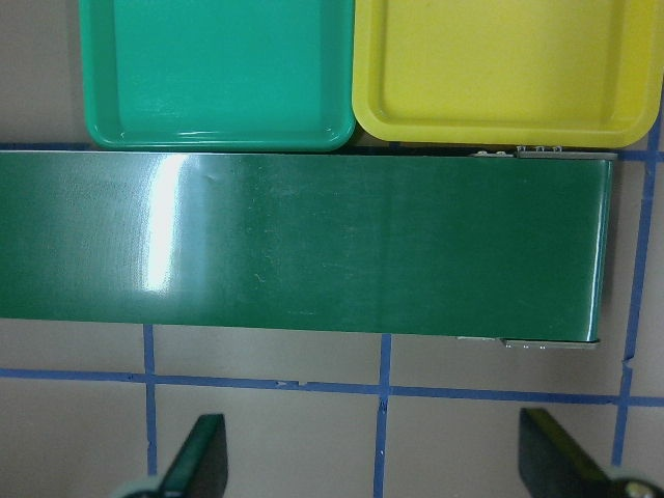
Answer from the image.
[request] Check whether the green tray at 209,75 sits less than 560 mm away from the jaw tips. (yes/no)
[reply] yes
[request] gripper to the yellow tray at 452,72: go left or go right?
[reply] right
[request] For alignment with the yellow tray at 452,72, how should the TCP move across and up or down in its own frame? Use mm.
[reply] 96 mm to the right / 188 mm up
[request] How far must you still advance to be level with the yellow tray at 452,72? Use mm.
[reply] 308 mm
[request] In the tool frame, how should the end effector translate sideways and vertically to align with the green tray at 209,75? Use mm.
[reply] 132 mm to the left / 189 mm up
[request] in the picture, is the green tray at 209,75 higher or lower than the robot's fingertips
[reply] higher
